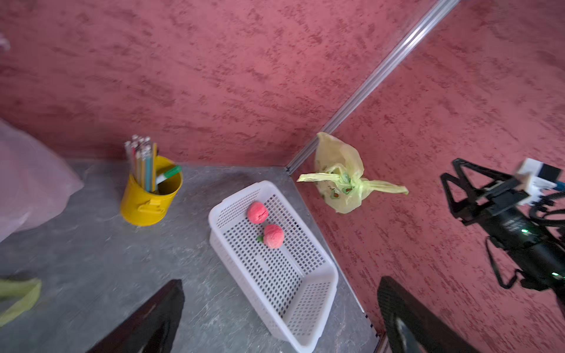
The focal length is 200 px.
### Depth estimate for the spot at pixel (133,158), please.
about 334 mm

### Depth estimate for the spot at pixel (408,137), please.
about 690 mm

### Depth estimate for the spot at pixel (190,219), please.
about 511 mm

